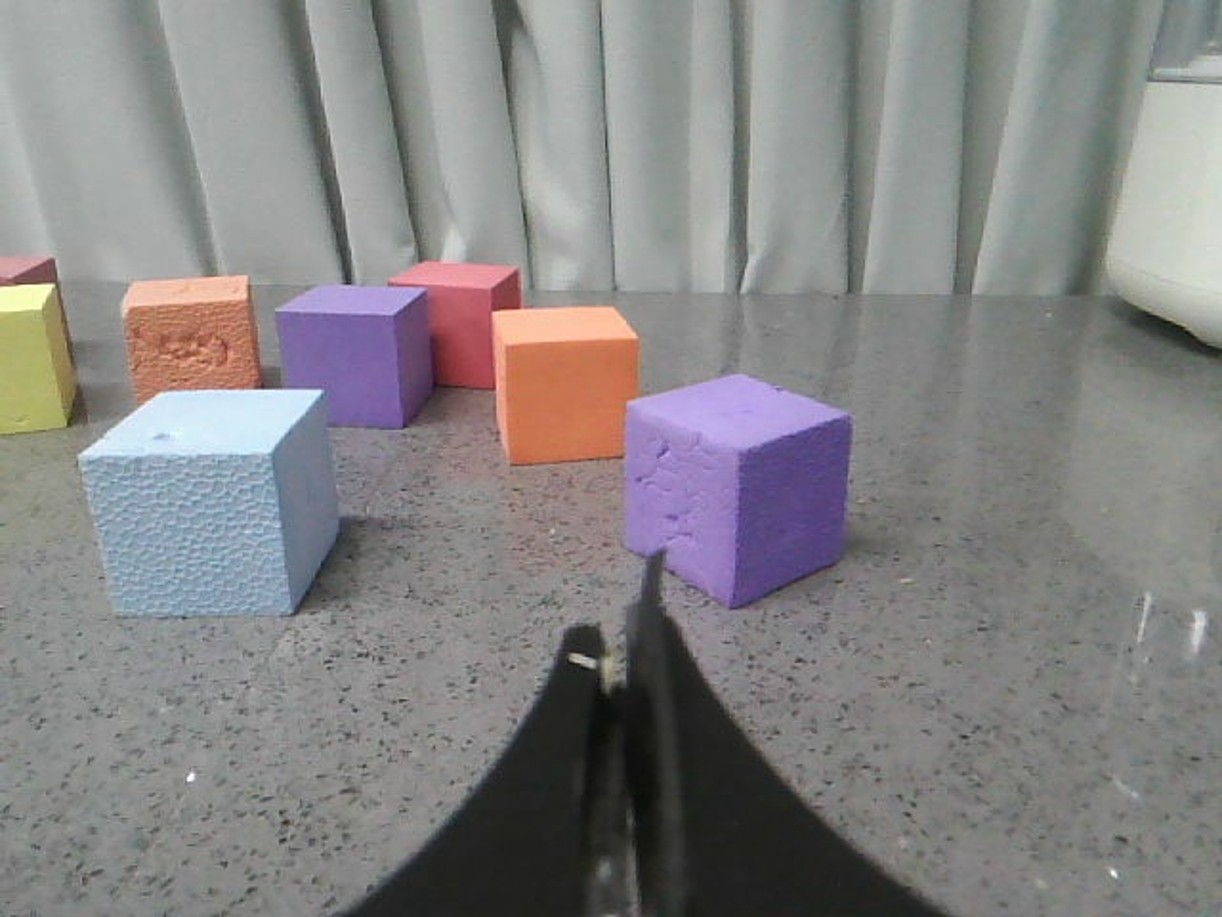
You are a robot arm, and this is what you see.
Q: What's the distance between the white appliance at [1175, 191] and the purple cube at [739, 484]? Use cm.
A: Looks like 45.7 centimeters.
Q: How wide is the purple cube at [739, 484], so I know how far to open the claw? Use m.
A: It's about 0.078 meters across.
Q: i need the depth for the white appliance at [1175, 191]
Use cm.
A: 59.1 centimeters, roughly.
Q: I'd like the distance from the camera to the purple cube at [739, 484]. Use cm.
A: 30.2 centimeters.
